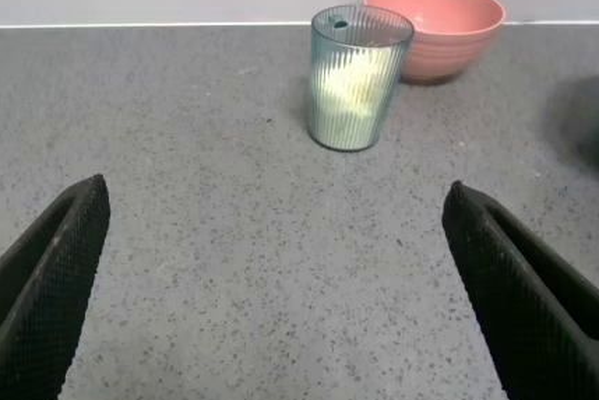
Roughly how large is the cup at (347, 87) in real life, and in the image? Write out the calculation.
Actual size ≈ 13.1 cm
Edge pixels: (332, 149), (368, 5)
Apparent size = √((368 - 332)² + (149 - 5)²) = 148 px
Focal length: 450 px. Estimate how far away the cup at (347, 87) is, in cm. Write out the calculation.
Depth = focal length · actual size / apparent size = 450 · 13.1 / 148 = 39.8 cm
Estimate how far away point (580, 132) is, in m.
0.444
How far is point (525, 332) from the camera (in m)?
0.086
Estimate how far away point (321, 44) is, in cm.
36.6
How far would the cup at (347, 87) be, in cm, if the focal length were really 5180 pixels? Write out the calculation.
Depth = focal length · actual size / apparent size = 5180 · 13.1 / 148 = 458.5 cm
